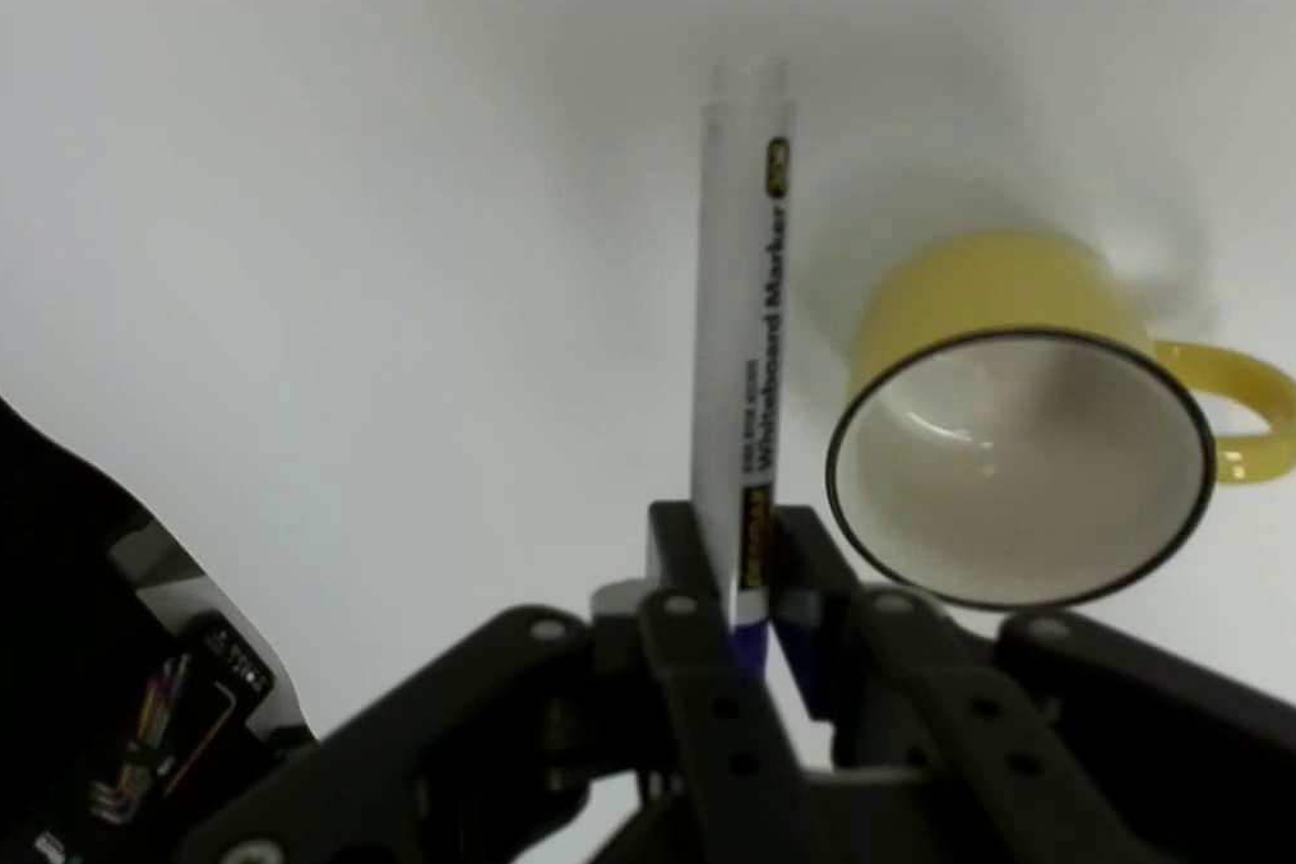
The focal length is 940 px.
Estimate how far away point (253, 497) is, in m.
0.489
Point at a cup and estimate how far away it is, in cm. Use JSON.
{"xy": [1027, 457], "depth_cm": 32.6}
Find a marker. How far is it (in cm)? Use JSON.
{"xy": [732, 419], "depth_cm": 15.3}
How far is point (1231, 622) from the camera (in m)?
0.360
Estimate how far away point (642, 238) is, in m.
0.343
